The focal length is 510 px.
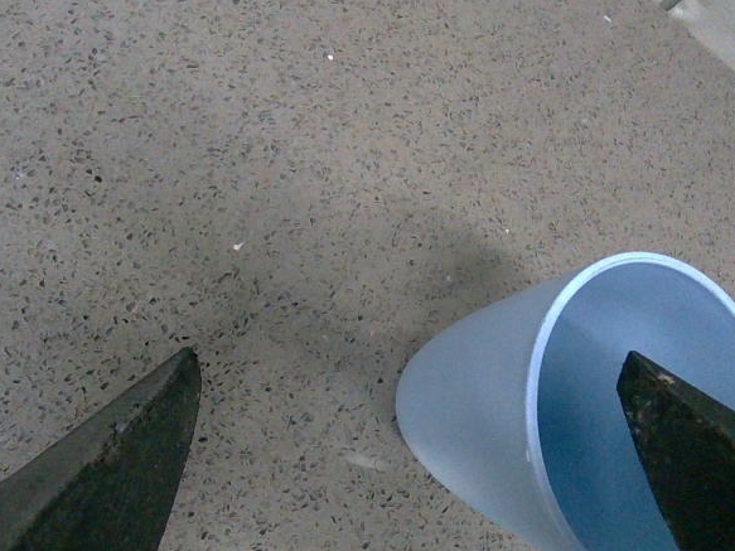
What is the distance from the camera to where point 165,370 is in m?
0.090

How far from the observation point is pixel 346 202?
0.214m

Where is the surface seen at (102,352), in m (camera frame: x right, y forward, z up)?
(-0.091, 0.170, -0.026)

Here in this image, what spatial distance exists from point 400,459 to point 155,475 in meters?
0.131

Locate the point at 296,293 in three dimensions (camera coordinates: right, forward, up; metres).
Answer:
(-0.028, 0.198, -0.007)

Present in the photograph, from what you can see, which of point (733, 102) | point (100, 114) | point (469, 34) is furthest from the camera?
point (733, 102)

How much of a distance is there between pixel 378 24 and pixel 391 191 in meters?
0.087

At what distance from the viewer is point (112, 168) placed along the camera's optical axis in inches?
7.26

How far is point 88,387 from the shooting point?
6.52 inches

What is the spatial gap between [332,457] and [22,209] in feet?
0.463

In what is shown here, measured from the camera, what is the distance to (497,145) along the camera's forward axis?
25.1cm

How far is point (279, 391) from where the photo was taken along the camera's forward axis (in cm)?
18.7

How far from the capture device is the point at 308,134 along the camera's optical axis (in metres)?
0.216

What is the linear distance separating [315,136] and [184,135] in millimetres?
54

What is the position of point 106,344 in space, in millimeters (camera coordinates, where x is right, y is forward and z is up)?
(-90, 170, -24)

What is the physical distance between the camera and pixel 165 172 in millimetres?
191

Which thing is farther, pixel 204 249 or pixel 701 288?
pixel 204 249

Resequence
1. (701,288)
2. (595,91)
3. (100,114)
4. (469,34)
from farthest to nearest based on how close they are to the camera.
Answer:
(595,91) → (469,34) → (100,114) → (701,288)

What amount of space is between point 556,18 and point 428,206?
0.155 metres

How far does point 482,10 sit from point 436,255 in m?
0.144

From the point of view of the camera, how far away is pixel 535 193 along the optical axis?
0.827ft

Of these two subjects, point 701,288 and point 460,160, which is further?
point 460,160

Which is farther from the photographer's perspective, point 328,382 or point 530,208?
point 530,208
